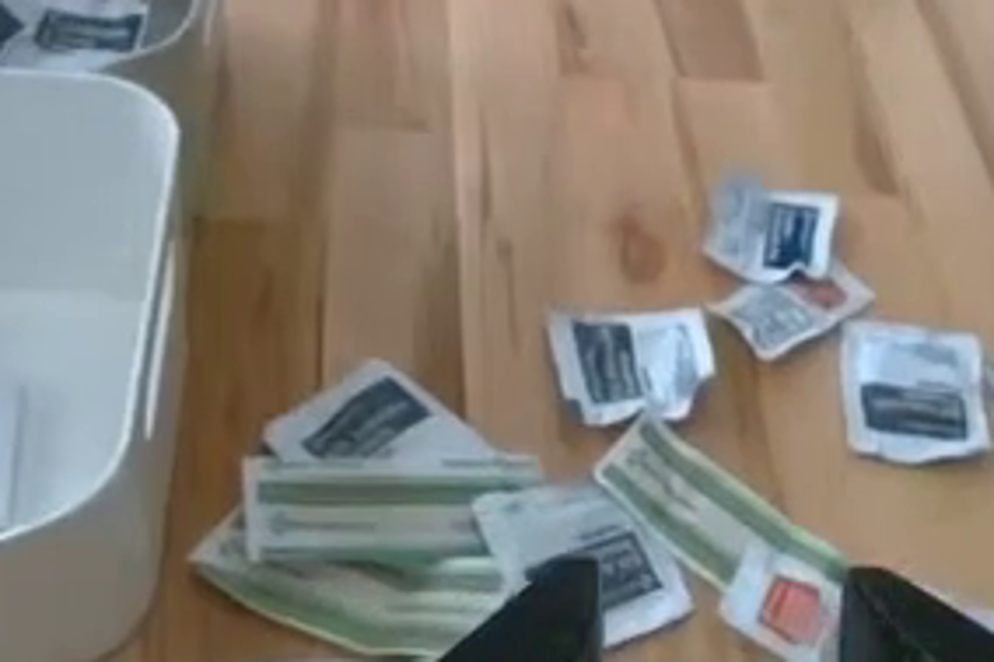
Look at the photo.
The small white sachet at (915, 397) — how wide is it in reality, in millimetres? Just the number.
49
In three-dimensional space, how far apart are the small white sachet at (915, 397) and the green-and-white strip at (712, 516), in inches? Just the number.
3.6
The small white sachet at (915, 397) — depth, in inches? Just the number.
15.3
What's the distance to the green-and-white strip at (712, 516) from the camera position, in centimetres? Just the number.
34.4
